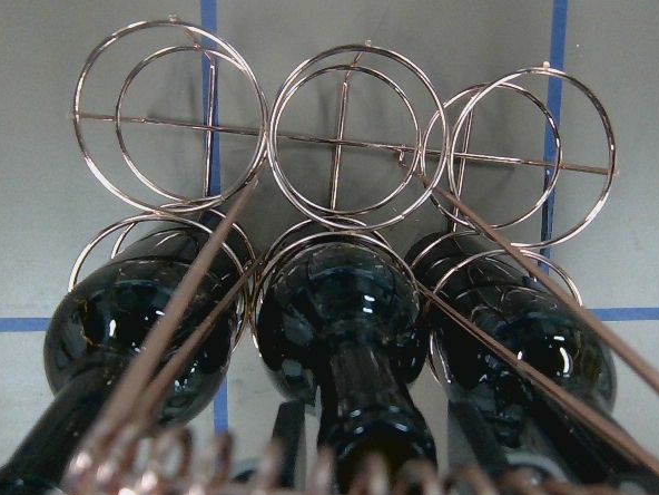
[request] Please report the distance between the lens and the surface at (70, 9). [m]
[reply] 0.327
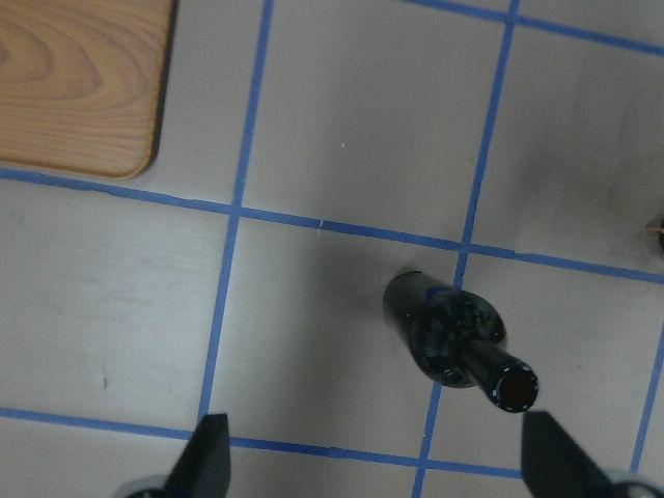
[request] Please report the distance between the lens and the surface at (379, 343). [m]
[reply] 0.508
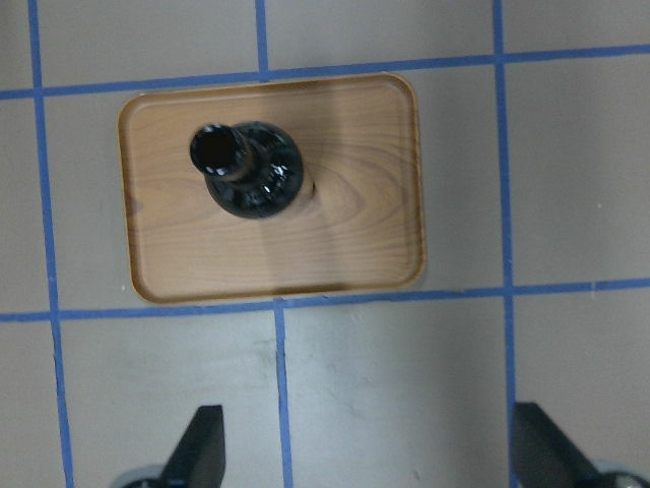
[request] Please report the distance between the lens and the surface at (19, 401). [m]
[reply] 0.515
